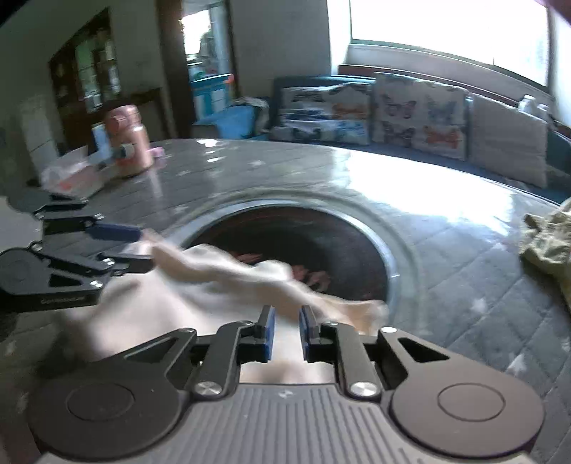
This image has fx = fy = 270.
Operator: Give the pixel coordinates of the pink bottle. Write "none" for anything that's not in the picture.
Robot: (127, 140)
